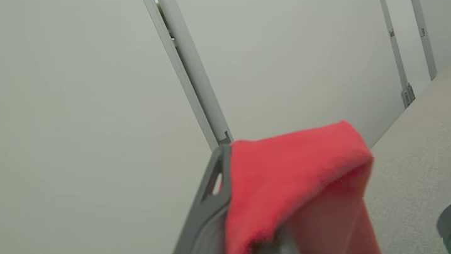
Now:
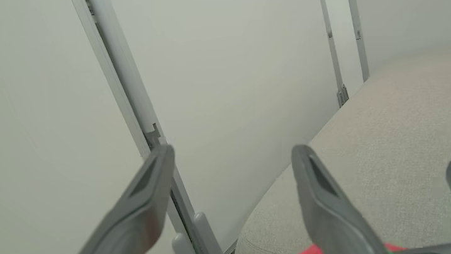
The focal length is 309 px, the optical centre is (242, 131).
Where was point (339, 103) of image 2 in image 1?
[405, 103]
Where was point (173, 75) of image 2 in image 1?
[242, 86]
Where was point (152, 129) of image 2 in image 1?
[224, 137]
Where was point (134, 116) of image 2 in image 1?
[210, 126]
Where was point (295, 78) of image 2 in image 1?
[356, 80]
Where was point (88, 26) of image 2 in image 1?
[171, 50]
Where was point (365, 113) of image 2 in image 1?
[432, 115]
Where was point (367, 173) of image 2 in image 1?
[434, 175]
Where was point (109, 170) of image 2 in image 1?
[192, 173]
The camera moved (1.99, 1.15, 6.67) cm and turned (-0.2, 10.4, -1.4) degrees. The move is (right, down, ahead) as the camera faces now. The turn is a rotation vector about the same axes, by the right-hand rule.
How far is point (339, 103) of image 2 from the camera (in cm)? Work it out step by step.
In image 1: (405, 103)
Lens distortion: small
Without the rotation = (405, 103) rotated by (0.2, -10.4, 1.4) degrees = (340, 107)
Disparity in y = 107 − 103 = 4 px, too small to triangulate
Depth ≈ 157.6 cm
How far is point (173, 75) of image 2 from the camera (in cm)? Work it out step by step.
In image 1: (242, 86)
Lens distortion: small
Without the rotation = (242, 86) rotated by (0.2, -10.4, 1.4) degrees = (186, 83)
Disparity in x = 186 − 173 = 13 px
Pixels from centre = 186 − 242 = -56 px
Depth = (focal length × move right − pixels from centre × move ahead) / disparity = (309 × 1.99 − (-56) × 6.67) / 13 = (614.91 − (-373.52)) / 13 = 988.43 / 13 = 76.0 cm
